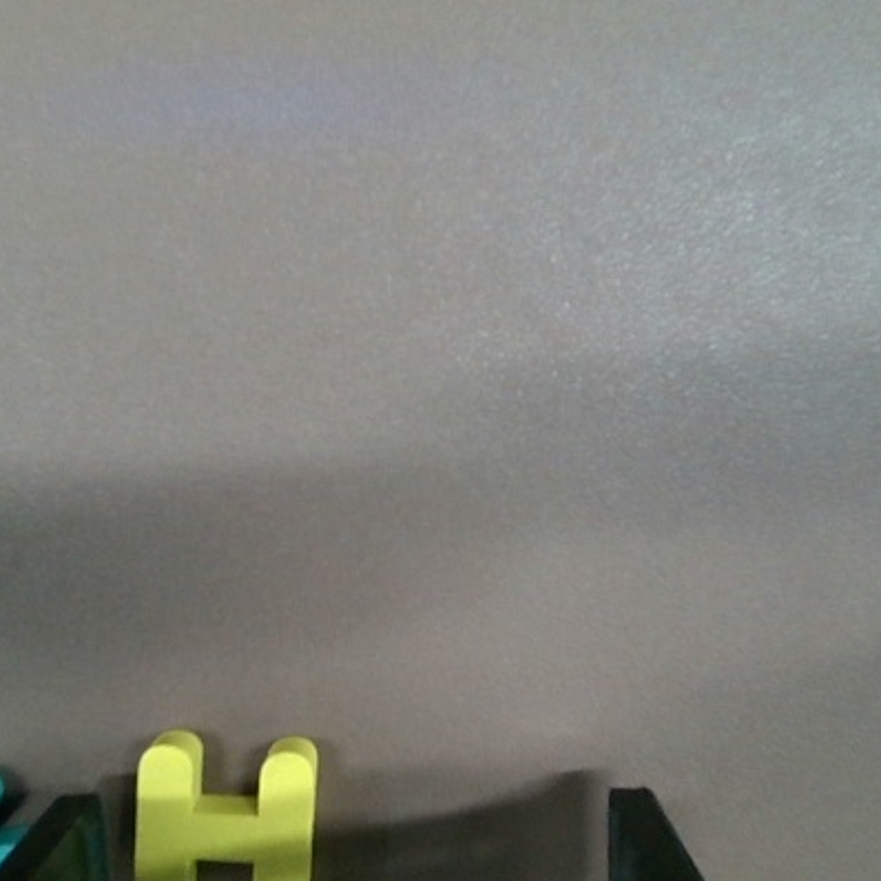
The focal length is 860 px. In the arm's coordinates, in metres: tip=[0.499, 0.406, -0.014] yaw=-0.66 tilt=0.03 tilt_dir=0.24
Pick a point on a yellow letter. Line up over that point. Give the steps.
Yellow letter: pixel (184, 828)
Where the gripper would land: (358, 802)
Error right in the picture ≈ -0.029 m
Error up in the picture ≈ 0.004 m
Picture right, in the arm's axes = (cos(yaw), sin(yaw)) = (cos(-0.66), sin(-0.66)) = (0.790, -0.613)
Picture up, in the arm's axes = (-sin(yaw), cos(yaw)) = (0.613, 0.790)
Move = error right * picture right + error up * picture up = -0.029 * (0.790, -0.613) + 0.004 * (0.613, 0.790) = (-0.020, 0.021) m
Target = tip + move = (0.499, 0.406) + (-0.020, 0.021) = (0.479, 0.427) m
Length of the move = sqrt((-0.020)^2 + 0.021^2) = 0.029 m
Lined up before moving (within 0.02 m)? 0.029 >= 0.02, so no
